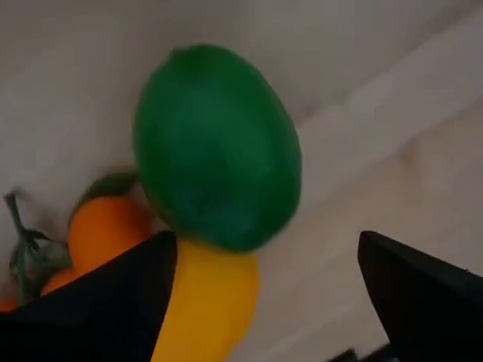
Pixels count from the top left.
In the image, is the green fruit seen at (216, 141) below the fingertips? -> no
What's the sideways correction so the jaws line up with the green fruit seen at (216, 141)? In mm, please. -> 19 mm to the left
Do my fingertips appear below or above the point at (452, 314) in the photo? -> above
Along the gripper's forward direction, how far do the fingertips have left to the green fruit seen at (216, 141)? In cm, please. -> 1.8 cm
